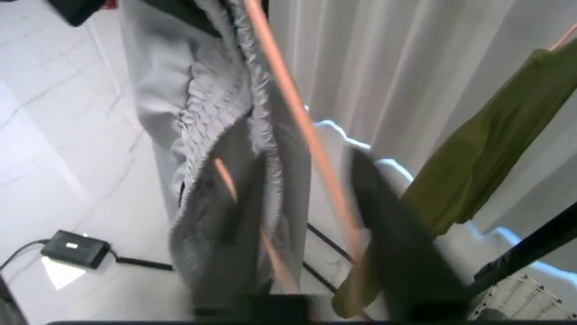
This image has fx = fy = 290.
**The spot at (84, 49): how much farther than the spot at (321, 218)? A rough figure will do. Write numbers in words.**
seventy-nine centimetres

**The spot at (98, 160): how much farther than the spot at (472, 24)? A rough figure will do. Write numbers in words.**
forty-seven centimetres

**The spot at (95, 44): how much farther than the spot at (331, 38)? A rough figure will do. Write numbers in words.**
seventy-seven centimetres

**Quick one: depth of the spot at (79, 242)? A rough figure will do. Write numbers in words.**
one hundred eight centimetres

